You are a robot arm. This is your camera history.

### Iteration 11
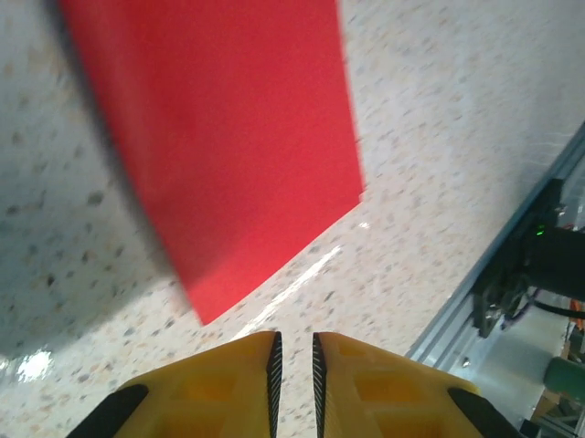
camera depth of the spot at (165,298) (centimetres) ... 11

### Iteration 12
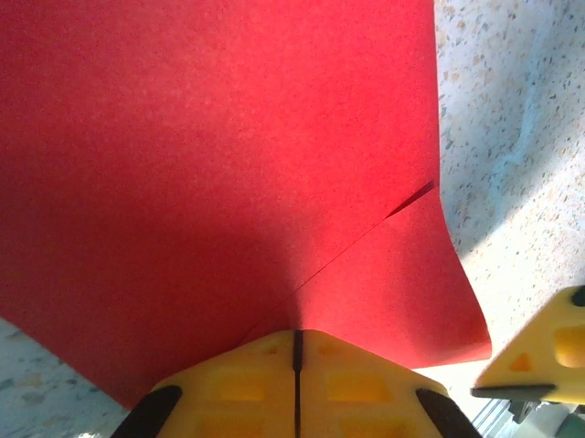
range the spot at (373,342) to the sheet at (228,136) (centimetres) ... 9
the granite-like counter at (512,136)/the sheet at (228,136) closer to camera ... sheet
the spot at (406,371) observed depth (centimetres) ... 7

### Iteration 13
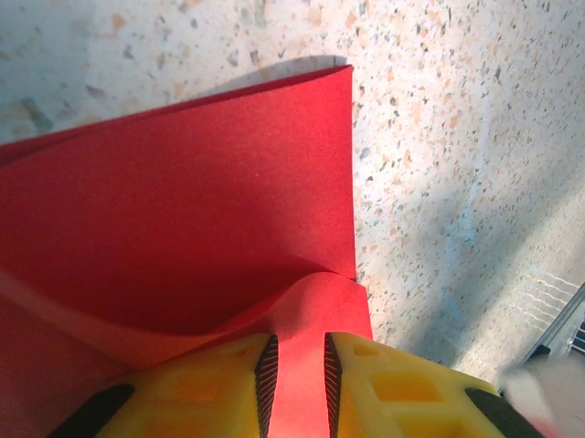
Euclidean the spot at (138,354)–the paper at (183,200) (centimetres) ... 3
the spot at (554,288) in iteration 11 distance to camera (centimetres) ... 32
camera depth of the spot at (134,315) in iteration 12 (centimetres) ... 6
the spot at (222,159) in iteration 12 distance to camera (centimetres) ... 6
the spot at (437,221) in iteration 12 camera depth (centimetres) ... 11
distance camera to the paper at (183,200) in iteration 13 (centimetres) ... 6
